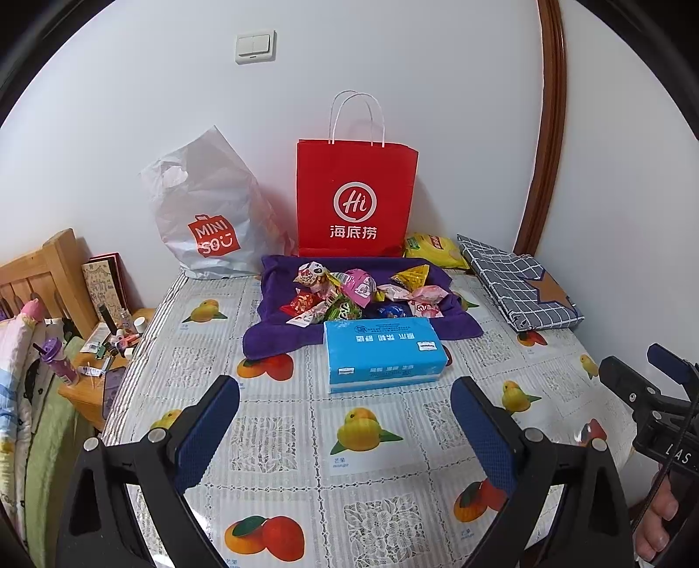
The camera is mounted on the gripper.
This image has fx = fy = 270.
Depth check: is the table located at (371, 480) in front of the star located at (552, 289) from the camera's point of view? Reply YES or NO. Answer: YES.
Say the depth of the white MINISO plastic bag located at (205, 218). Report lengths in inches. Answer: Close to 17.1 inches.
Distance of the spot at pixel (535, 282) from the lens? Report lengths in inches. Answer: The camera is 22.8 inches from the spot at pixel (535, 282).
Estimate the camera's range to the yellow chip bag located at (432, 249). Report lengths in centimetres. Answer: It's roughly 61.7 centimetres from the lens.
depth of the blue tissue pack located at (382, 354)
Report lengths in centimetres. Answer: Looks like 32.4 centimetres.
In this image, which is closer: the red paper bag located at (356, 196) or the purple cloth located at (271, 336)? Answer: It looks like the purple cloth is nearer.
